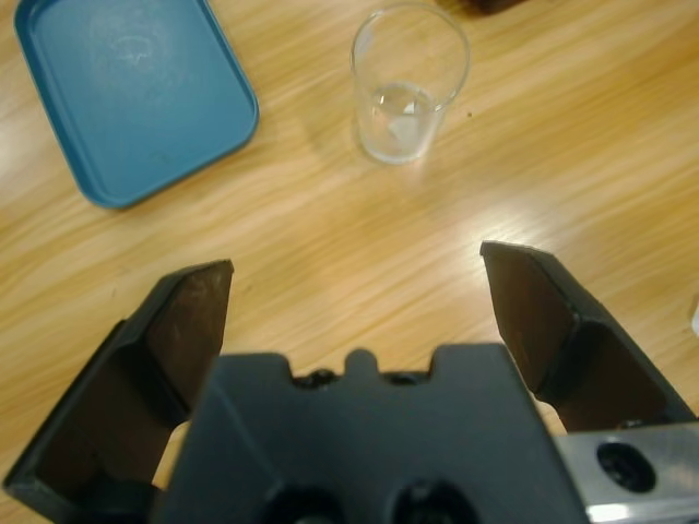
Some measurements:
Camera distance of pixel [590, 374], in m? 0.073 metres
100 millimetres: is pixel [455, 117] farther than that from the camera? yes
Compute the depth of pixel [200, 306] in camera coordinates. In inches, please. 3.7 inches
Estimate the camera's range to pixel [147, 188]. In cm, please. 27.8 centimetres
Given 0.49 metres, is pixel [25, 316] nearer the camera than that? yes
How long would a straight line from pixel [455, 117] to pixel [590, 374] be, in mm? 262 millimetres
